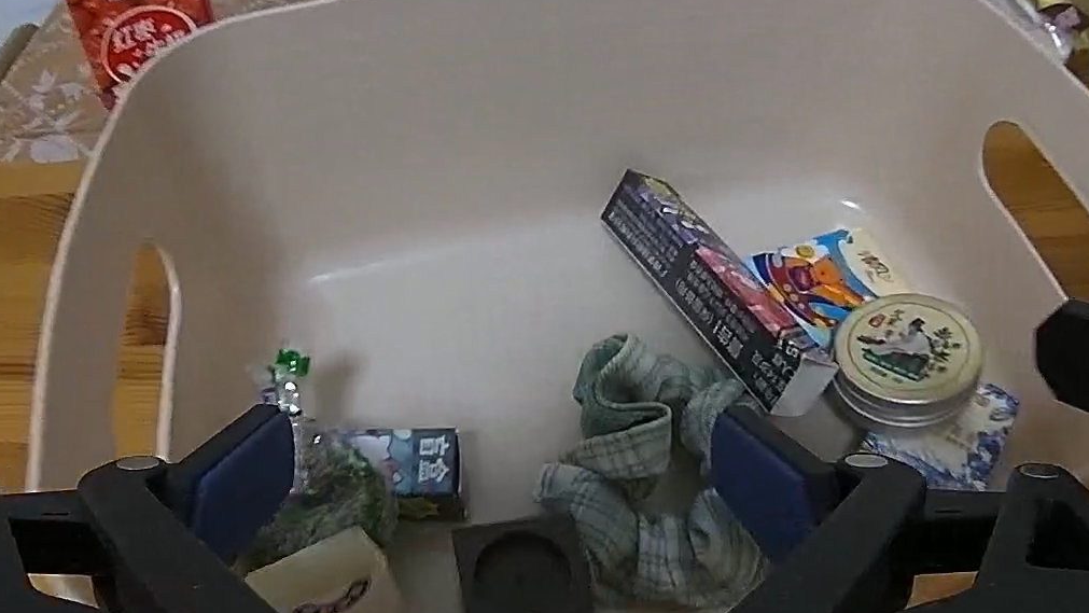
What's the distance to the long dark box located at (707,292) from the camera position?
A: 26.8 centimetres
B: 55.4 centimetres
Answer: A
Guess how far the round tin is from the lens.
A: 8.6 centimetres
B: 14.2 centimetres
C: 23.5 centimetres
D: 5.2 centimetres
Answer: C
How far from the camera would you say the beige plastic bin is?
A: 125.9 centimetres
B: 26.9 centimetres
C: 58.1 centimetres
Answer: B
